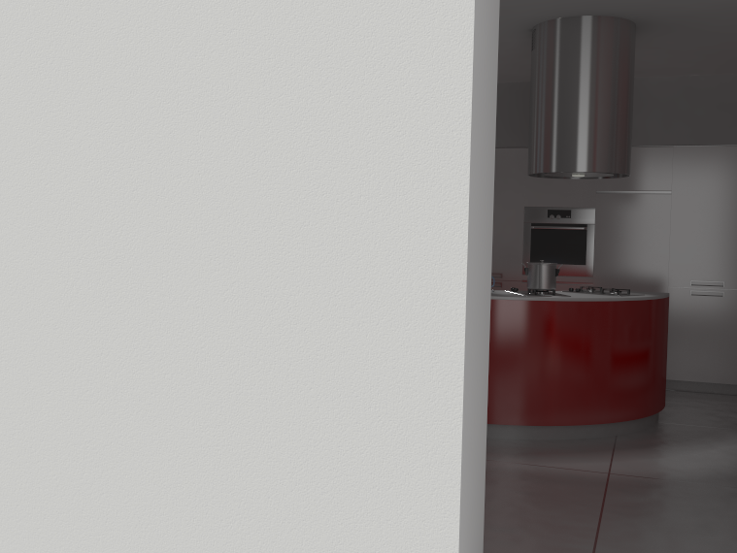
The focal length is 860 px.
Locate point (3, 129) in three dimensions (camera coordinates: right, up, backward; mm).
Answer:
(-957, 386, -2228)

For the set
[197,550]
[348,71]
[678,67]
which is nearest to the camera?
[348,71]

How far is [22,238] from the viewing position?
222cm

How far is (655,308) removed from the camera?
5679 mm

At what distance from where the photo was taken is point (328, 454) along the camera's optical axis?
77.7 inches

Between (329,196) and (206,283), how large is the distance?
1.24ft

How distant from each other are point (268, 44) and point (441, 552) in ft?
3.98

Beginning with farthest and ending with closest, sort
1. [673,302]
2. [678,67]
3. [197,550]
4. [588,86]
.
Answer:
[673,302], [678,67], [588,86], [197,550]

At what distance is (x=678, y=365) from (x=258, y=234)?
598 centimetres

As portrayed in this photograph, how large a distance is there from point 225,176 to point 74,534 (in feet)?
3.31

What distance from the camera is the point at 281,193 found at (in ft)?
6.52

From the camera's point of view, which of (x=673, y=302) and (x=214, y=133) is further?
(x=673, y=302)

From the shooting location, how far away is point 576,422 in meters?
5.34

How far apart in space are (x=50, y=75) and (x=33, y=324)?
645 mm

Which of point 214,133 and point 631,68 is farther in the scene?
point 631,68

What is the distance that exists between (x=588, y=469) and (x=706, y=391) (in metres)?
2.98

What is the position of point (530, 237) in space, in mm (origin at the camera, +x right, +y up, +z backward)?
(1413, 344, -7549)

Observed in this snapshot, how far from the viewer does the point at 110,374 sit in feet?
7.06

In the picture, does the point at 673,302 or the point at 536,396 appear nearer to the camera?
the point at 536,396

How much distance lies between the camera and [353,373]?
1.95 meters

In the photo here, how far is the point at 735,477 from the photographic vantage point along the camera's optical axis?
181 inches

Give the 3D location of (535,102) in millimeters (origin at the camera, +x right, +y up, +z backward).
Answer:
(1064, 1112, -5508)

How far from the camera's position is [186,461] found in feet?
6.86
